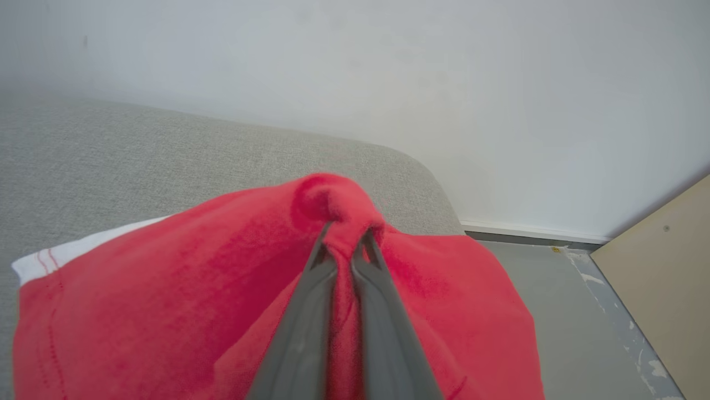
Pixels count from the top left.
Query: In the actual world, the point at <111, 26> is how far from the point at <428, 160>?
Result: About 502 millimeters
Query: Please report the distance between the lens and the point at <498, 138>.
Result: About 487 millimeters
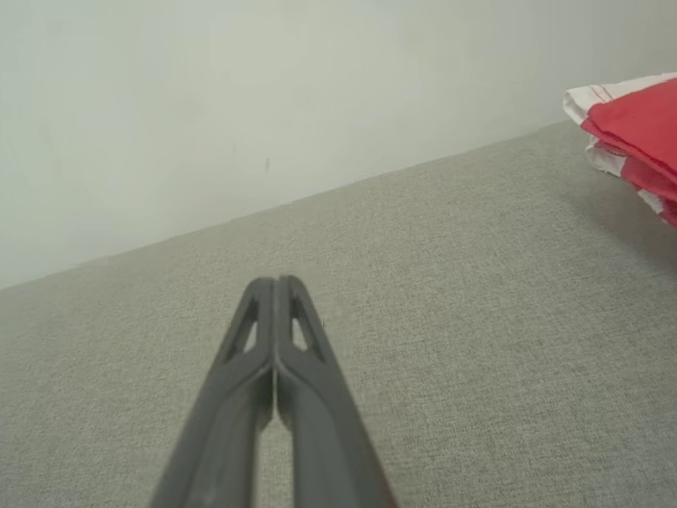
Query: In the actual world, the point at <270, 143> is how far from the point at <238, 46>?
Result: About 119 millimeters
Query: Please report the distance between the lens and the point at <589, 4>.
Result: About 538 millimeters
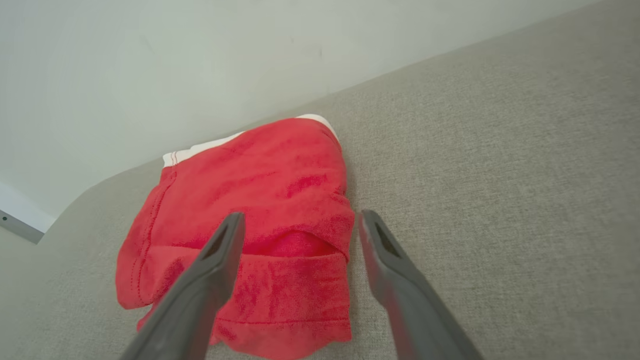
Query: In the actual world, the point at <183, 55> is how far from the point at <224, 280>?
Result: About 528 millimeters
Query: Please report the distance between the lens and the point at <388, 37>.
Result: About 444 millimeters
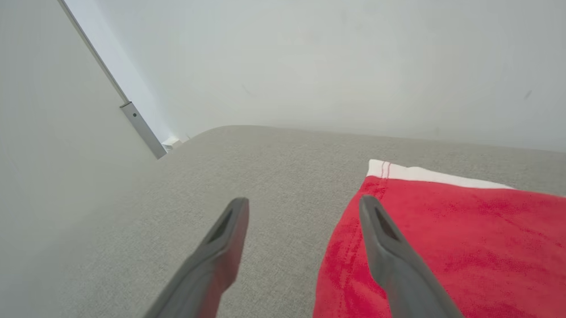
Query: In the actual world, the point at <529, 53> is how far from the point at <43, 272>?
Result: About 729 millimeters
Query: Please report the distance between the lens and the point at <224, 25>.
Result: About 672 millimeters
